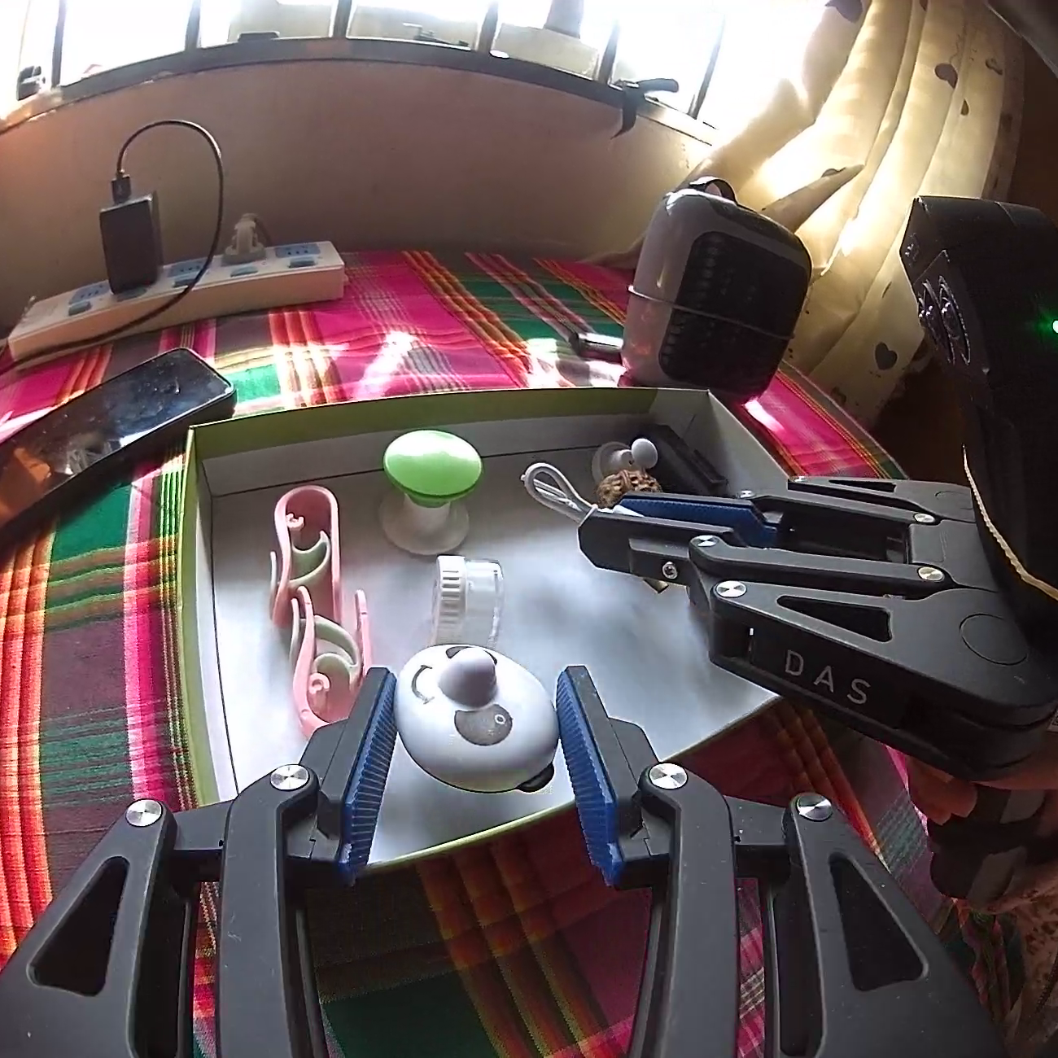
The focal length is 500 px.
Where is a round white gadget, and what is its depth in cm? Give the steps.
Position in the image: (477, 721)
Edge pixels: (395, 718), (556, 718)
Apparent size = 556 - 395 = 161 px
Real size ~ 3.6 cm
Depth = focal length * real size / apparent size = 500 * 3.6 / 161 = 11.2 cm
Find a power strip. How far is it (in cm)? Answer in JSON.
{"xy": [296, 273], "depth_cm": 28.5}
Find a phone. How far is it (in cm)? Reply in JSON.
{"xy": [79, 446], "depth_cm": 17.2}
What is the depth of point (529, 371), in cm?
28.0
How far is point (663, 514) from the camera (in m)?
0.161
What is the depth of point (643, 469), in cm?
19.4
